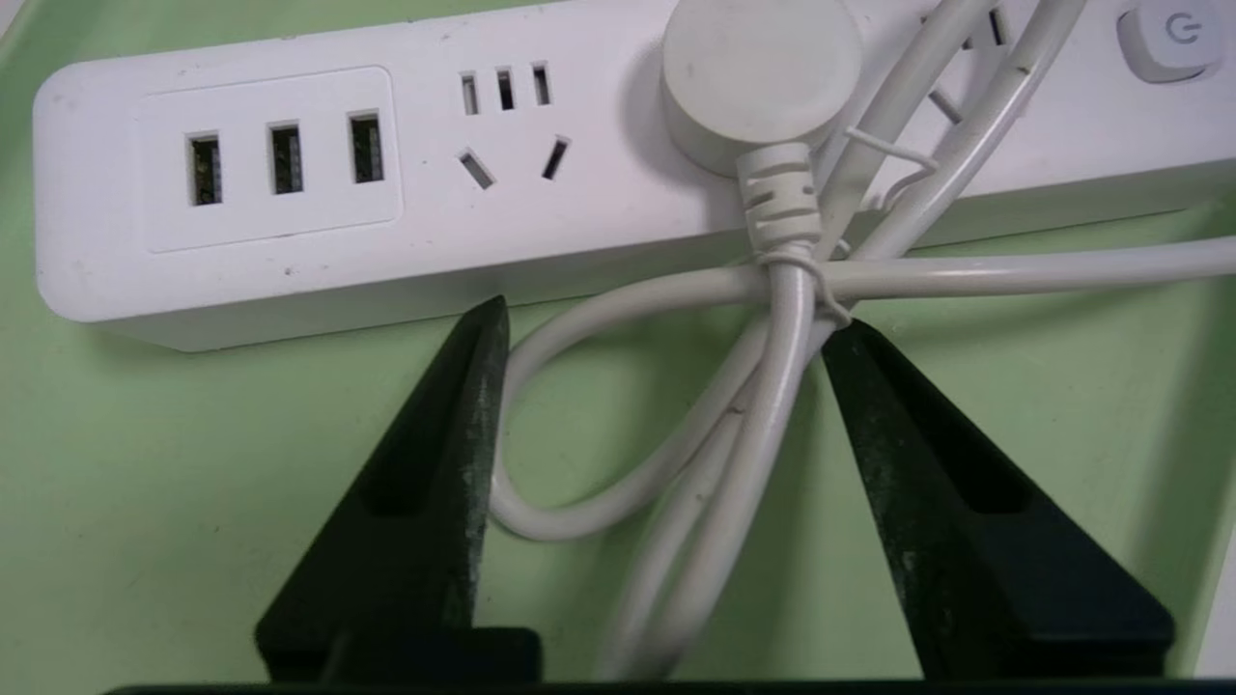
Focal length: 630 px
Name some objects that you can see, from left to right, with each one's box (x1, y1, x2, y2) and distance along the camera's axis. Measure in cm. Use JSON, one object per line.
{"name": "green tray", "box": [0, 0, 1236, 695], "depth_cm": 12.8}
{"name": "white power strip", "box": [34, 0, 1236, 350], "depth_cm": 11.2}
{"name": "white power cable", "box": [492, 0, 1236, 679], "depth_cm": 8.8}

